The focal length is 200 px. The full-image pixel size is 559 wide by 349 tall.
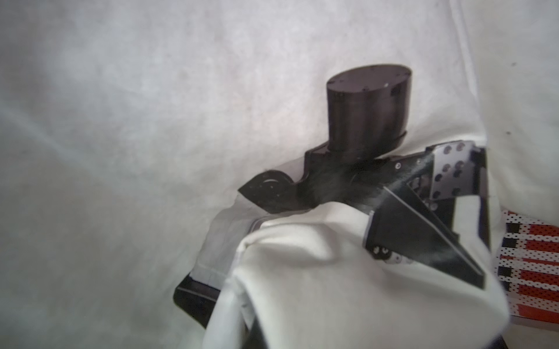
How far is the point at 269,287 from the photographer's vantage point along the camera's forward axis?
2.80 inches

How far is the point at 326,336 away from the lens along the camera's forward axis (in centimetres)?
6.1

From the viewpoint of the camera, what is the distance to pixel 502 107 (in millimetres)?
282

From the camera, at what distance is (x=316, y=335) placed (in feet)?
0.194

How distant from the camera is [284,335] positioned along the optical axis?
0.059m

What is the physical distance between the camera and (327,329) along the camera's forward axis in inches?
2.48

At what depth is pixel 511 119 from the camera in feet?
0.939

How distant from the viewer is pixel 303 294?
72mm
